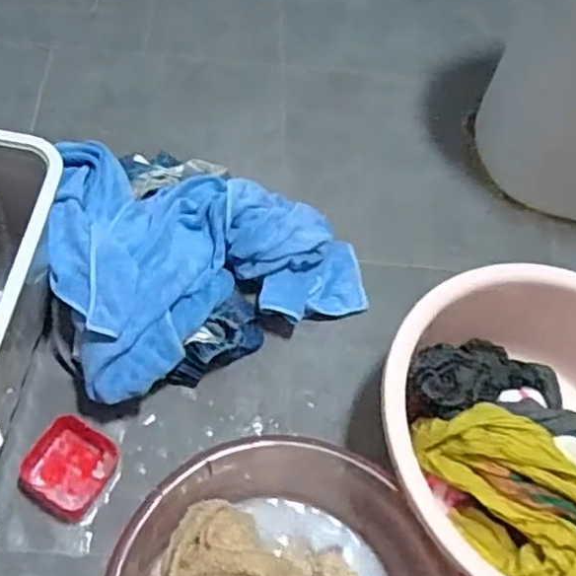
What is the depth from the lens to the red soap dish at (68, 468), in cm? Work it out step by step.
Edges: (96, 429), (40, 508)
True span across the view ~ 11.4 cm
Span in pixels = sqrt((96 - 40)**2 + (508 - 429)**2) = 97 px
Focal length ~ 690 px
Distance from the camera = focal length * true span / span in pixels = 690 * 11.4 / 97 = 81.1 cm
